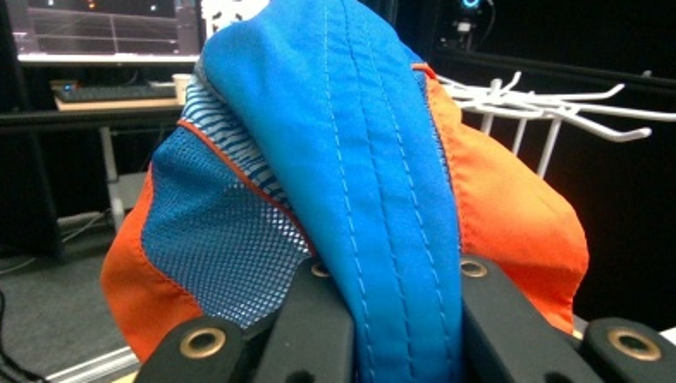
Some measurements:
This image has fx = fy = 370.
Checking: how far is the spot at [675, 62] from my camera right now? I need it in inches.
39.5 in.
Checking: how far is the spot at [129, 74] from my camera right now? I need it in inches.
56.6 in.
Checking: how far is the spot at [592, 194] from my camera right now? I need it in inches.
46.7 in.
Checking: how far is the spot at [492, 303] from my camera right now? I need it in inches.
2.7 in.
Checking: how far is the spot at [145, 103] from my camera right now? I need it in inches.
48.3 in.
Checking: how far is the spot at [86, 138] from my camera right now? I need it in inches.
69.9 in.
